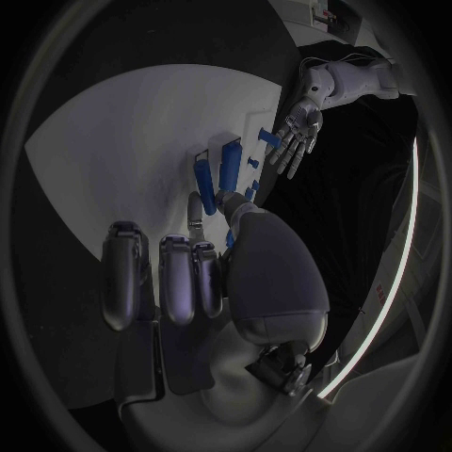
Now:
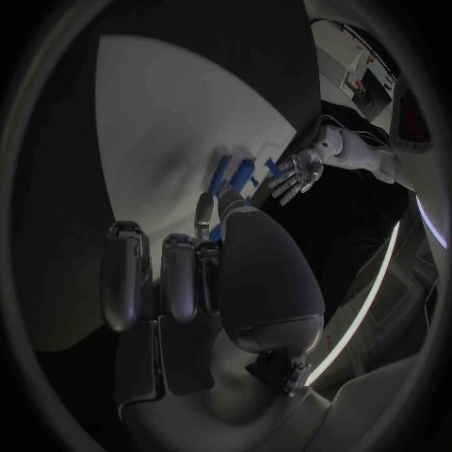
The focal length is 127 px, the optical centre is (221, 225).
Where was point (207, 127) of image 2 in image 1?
[162, 148]
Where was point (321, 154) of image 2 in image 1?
[315, 101]
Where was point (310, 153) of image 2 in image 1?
[303, 106]
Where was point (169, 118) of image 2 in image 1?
[116, 168]
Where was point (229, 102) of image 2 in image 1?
[172, 108]
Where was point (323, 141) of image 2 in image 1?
[312, 86]
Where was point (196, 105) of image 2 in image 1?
[136, 138]
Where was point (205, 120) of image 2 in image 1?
[155, 143]
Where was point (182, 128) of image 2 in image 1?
[134, 167]
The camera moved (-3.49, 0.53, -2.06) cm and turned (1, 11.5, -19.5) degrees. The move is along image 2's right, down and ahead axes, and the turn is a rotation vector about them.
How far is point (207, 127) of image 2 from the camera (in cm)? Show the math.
Same point in image 1: (162, 148)
Lens distortion: too large to triangulate
Depth by eye ≈ 10.5 cm
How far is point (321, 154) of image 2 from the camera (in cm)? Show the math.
Same point in image 1: (315, 101)
Lens distortion: too large to triangulate
Depth by eye ≈ 32.1 cm
